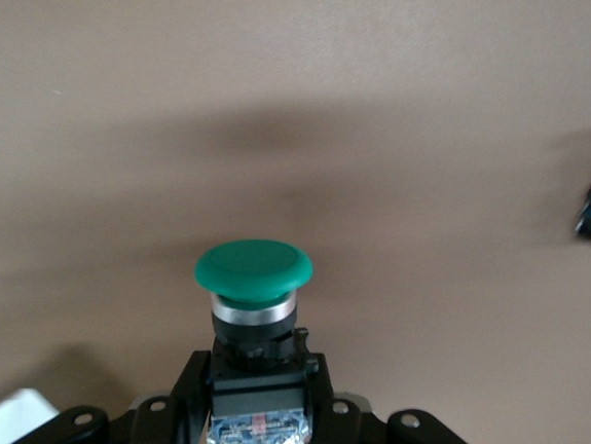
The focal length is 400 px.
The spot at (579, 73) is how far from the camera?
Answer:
25.3 cm.
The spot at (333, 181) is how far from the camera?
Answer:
28.2 cm.
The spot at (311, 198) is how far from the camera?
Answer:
28.7 cm.
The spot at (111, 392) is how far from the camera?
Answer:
35.3 cm.
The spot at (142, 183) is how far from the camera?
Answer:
28.8 cm.
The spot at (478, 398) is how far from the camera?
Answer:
33.7 cm.
